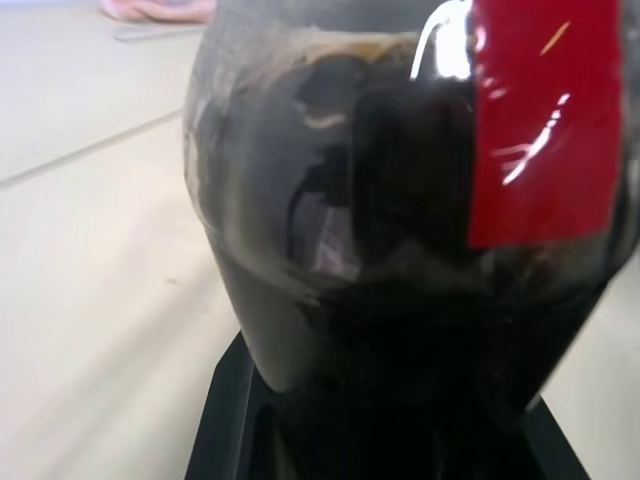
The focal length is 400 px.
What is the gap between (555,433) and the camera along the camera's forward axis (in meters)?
0.08

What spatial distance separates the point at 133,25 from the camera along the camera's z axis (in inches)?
22.63

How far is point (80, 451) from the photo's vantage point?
0.14 m

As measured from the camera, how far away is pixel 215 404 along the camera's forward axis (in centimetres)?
6.8

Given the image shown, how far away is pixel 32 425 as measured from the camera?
5.75 inches

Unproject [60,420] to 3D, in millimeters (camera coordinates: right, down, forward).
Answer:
(-98, 67, 149)

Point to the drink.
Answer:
(400,331)

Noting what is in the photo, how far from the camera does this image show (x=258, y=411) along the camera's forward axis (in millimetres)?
64

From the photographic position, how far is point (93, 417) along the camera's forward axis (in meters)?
0.15

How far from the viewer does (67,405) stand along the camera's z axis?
0.503ft
